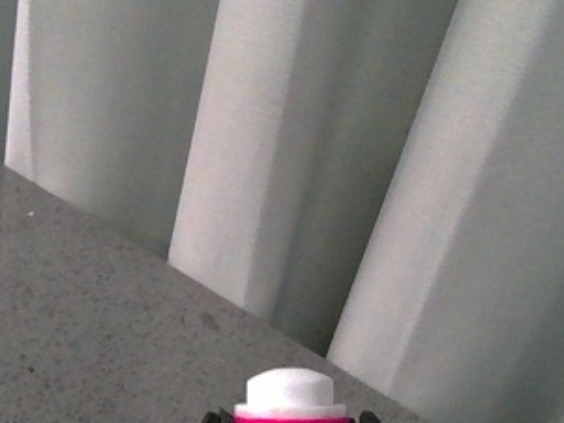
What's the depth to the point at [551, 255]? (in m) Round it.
approximately 0.37 m

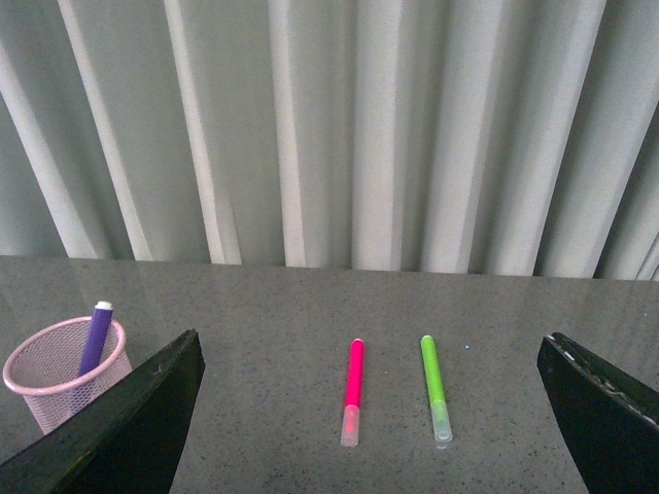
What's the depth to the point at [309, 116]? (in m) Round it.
approximately 0.54 m

